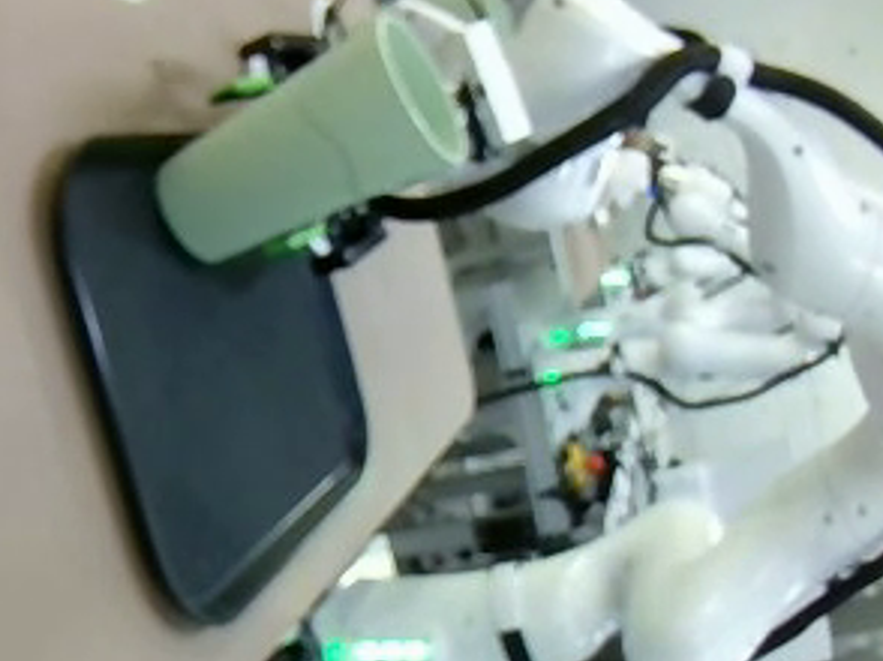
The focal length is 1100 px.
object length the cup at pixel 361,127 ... 17.4 centimeters
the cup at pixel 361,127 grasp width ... 7.3 centimeters
